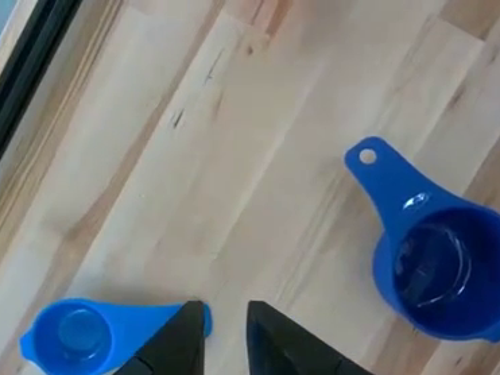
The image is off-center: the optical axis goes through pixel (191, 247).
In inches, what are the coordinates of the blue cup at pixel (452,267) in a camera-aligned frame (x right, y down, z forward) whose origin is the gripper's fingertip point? 7.2, -0.1, 8.2
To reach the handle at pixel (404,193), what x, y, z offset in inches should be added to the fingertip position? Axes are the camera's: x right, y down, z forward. 4.9, -2.1, 6.4
